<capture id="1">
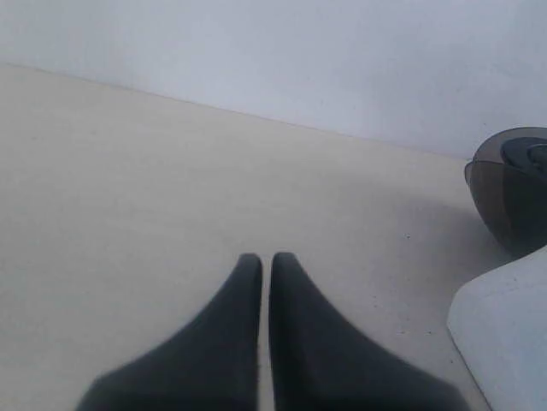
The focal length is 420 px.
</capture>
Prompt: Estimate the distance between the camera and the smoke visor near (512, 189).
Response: 0.371 m.

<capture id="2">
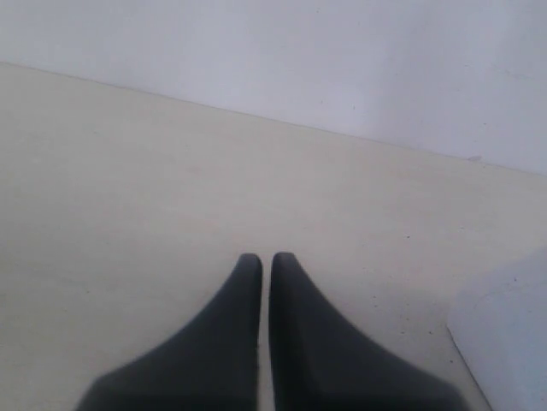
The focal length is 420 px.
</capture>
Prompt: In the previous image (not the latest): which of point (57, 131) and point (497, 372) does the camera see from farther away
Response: Point (57, 131).

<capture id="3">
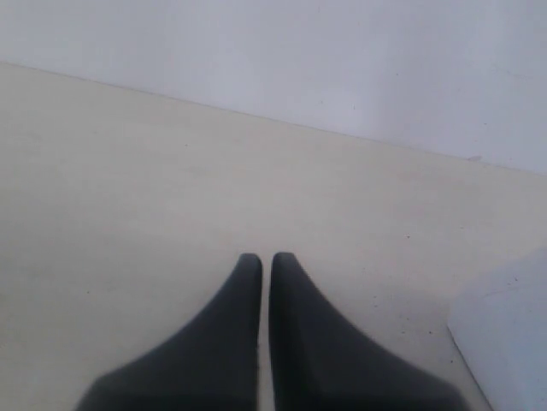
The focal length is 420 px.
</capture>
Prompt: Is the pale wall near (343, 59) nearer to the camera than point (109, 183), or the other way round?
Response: Point (109, 183).

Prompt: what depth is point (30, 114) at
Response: 0.506 m.

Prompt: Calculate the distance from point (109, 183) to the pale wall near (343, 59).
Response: 0.367 m.

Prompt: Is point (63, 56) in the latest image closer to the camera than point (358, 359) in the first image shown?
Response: No.

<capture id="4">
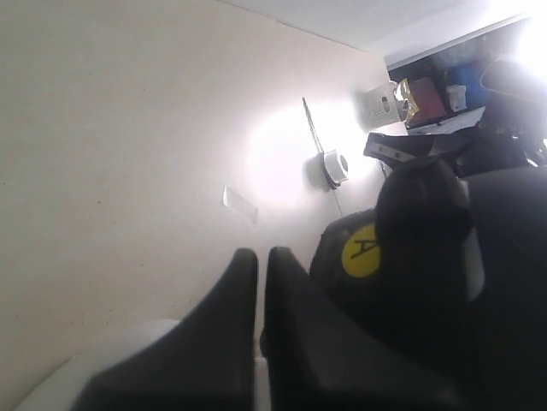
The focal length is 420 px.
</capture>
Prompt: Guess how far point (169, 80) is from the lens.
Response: 0.491 m.

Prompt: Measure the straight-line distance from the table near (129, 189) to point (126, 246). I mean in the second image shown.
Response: 0.087 m.

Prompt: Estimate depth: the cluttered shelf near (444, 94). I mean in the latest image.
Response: 3.638 m.

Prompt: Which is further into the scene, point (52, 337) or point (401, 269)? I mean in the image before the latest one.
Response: Point (401, 269).

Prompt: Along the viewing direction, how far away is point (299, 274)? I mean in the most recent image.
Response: 0.100 m.

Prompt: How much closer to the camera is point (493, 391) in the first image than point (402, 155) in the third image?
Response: 0.372 m.

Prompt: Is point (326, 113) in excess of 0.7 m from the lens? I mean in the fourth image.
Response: Yes.

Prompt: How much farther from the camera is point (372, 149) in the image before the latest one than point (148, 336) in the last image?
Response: 0.273 m.

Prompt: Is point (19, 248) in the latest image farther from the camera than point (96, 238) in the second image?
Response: No.

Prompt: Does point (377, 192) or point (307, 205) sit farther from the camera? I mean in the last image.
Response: Point (377, 192).

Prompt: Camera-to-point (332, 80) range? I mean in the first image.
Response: 0.621 m.

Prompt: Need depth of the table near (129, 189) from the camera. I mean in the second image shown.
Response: 0.416 m.

